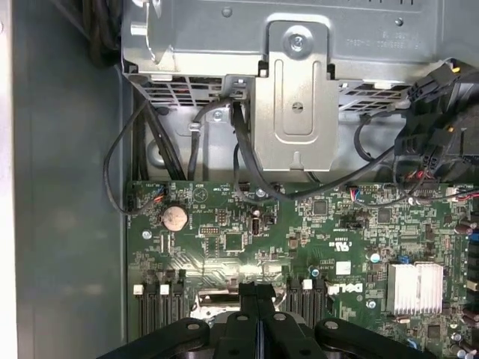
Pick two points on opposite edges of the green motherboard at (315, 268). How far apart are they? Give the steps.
Physical span ≈ 30.6 cm
Opposite edges: (127, 257), (466, 277)
Span in the image = sqrt((466 - 127)^2 + (277 - 257)^2) = 340 px
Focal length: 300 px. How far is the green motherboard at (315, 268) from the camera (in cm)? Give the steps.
Distance from the camera = focal length * physical span / span in the image = 300 * 30.6 / 340 = 27.0 cm
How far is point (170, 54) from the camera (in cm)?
16.4
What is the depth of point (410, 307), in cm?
25.9
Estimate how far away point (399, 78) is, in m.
0.176
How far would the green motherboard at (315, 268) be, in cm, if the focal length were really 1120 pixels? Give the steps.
Distance from the camera = focal length * physical span / span in the image = 1120 * 30.6 / 340 = 100.8 cm
